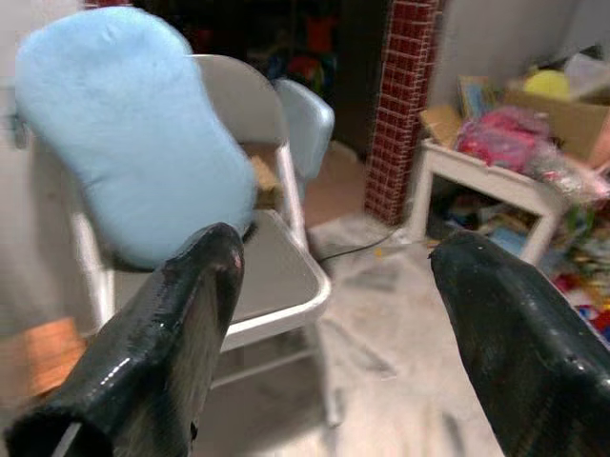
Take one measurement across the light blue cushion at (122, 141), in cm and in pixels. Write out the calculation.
True span ≈ 26.4 cm
Edges: (70, 169), (207, 97)
Span in pixels = √((207 - 70)² + (169 - 97)²) = 155 px
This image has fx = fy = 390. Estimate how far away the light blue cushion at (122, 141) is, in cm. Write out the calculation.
Distance = focal length × true span / span in pixels = 390 × 26.4 / 155 = 66.4 cm
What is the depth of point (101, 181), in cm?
64.7
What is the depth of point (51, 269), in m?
0.849
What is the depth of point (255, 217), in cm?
87.4
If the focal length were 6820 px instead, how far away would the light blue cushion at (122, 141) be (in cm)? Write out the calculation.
Distance = focal length × true span / span in pixels = 6820 × 26.4 / 155 = 1161.6 cm
